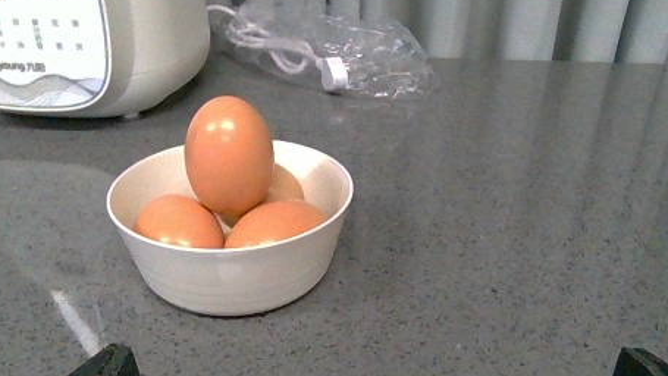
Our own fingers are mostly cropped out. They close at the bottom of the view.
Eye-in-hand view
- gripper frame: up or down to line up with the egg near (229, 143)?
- down
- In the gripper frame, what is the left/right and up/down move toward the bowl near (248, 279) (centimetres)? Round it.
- left: 4 centimetres, down: 7 centimetres
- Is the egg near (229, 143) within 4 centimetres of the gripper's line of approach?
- no
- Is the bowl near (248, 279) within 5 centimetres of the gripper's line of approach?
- no
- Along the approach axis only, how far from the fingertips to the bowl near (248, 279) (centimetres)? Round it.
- 13 centimetres
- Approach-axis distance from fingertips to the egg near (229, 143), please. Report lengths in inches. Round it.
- 7 inches
